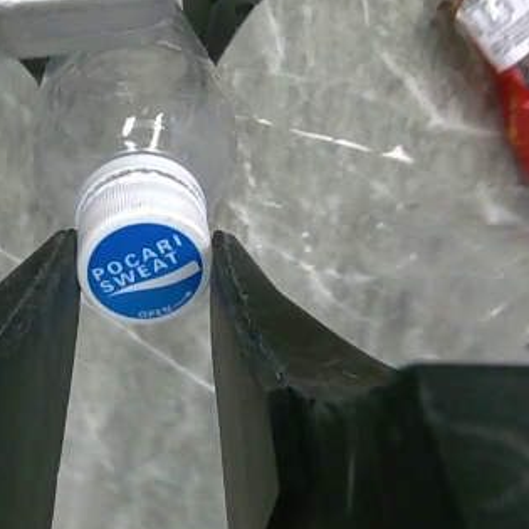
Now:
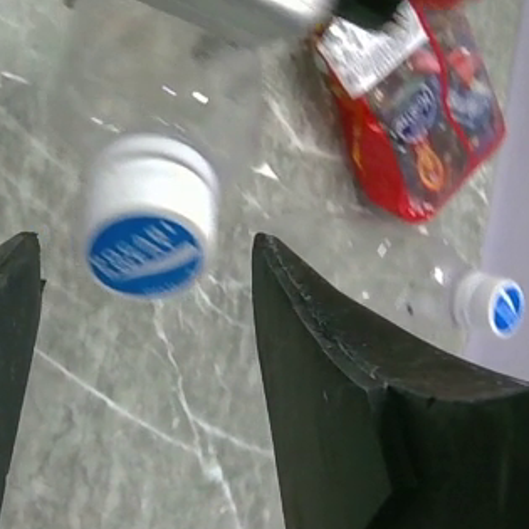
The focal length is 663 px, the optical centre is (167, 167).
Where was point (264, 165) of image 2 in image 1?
[396, 148]
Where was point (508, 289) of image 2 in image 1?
out of view
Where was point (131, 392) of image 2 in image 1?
hidden
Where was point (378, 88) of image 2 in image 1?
out of view
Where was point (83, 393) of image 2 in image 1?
[193, 385]
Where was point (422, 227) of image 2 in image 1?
out of view
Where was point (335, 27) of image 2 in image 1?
out of view
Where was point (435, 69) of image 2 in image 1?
out of view
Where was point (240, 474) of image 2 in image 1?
hidden
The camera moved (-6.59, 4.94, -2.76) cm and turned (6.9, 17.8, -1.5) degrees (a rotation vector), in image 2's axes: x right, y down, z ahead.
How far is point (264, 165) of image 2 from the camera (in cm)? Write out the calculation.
Match in image 1: (396, 148)
Lens distortion: small
Corrected for the turn = (396, 148) rotated by (-6.9, -17.8, 1.5) degrees = (181, 231)
Disparity in x = 181 - 264 = -83 px
Pixels from centre = 181 - 167 = 14 px
Depth = (focal length * move right - pixels from centre * move ahead) / disparity = (663 * (-6.59) - 14 * (-2.76)) / (-83) = (-4369.17 - (-38.64)) / (-83) = -4330.53 / (-83) = 52.2 cm
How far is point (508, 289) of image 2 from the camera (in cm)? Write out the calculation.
Match in image 1: out of view, so can't triangulate
Depth by eye: about 33.9 cm
